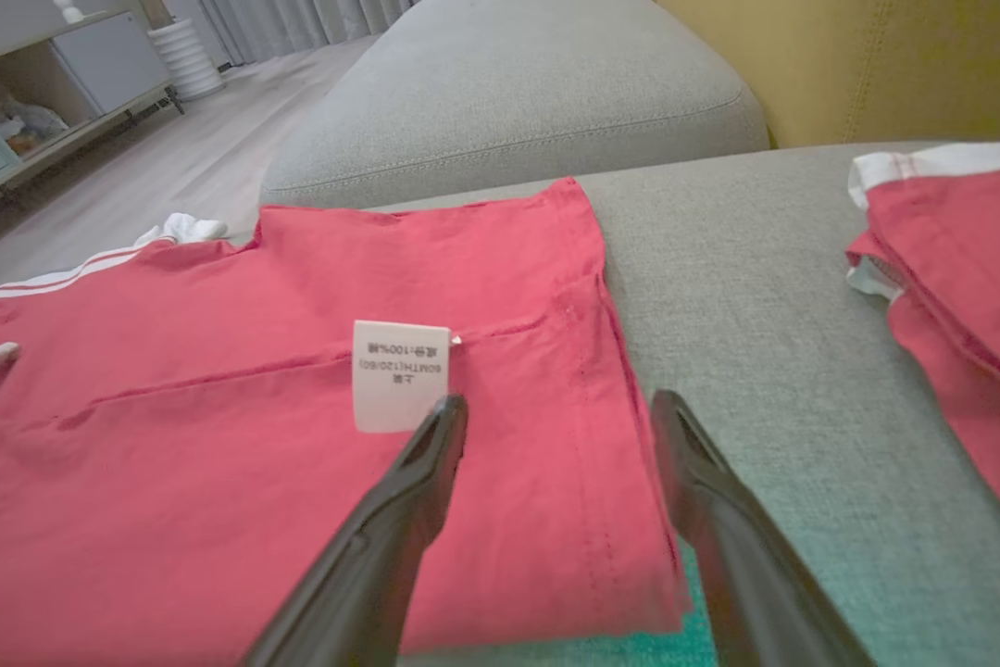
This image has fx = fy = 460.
**Question:** Q: distance between the label at <401, 350> and the red garment at <170, 466>? Reply in plain English.
**Answer:** About 9.3cm.

**Question:** Please tell me the depth of the label at <401, 350> as seen from the camera. Reply in plain English.
**Answer:** Looks like 12.5cm.

**Question:** How wide is the label at <401, 350> from the gripper's point of view? Reply in plain English.
**Answer:** About 2.5cm, judging by the image.

